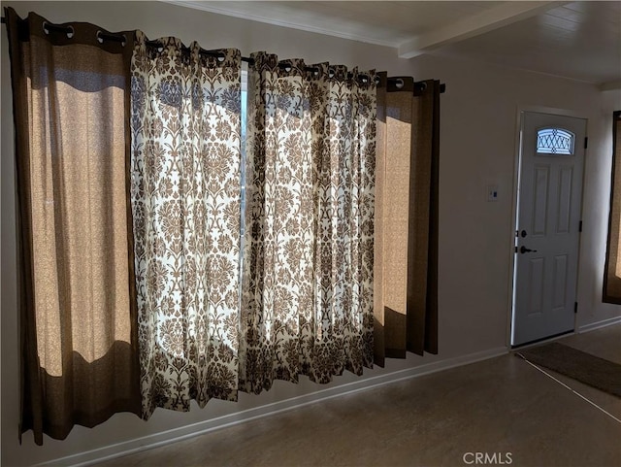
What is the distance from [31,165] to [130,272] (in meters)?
0.66

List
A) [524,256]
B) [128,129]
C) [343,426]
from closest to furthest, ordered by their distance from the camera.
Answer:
[128,129] → [343,426] → [524,256]

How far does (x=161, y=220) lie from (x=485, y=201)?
2615 mm

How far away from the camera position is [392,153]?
3102 mm

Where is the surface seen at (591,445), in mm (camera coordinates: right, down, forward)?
(1631, 1228, 2660)

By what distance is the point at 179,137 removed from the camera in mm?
2404

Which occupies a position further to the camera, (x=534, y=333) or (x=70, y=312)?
(x=534, y=333)

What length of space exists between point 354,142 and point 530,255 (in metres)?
2.25

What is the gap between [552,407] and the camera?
123 inches

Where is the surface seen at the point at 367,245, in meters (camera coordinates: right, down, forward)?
(0.37, 0.08, 3.03)

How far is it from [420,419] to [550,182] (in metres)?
2.59

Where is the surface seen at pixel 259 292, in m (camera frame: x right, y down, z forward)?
(-0.30, 0.35, 2.69)

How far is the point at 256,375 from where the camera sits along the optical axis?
2.70m

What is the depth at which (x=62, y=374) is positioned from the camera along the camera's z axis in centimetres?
221

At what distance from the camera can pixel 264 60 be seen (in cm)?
259

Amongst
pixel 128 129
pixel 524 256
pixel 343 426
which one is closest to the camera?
pixel 128 129

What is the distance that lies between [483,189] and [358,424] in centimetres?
211

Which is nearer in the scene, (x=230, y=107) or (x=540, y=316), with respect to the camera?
(x=230, y=107)

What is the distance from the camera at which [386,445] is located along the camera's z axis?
104 inches

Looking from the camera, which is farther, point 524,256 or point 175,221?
point 524,256

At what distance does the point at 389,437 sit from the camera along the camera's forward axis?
271 centimetres

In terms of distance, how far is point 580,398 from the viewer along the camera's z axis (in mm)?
3254

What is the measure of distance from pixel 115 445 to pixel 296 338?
115 centimetres
